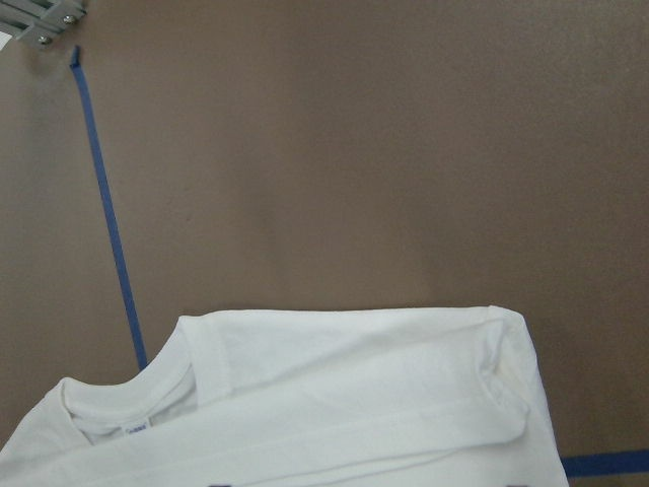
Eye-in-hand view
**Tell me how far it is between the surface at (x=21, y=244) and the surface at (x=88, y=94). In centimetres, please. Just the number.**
14.9

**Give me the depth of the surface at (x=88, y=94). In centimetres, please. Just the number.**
37.5

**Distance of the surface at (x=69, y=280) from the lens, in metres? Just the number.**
0.384

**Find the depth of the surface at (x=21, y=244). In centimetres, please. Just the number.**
41.4

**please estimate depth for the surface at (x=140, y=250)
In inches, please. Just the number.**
13.7

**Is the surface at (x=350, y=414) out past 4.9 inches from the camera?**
yes

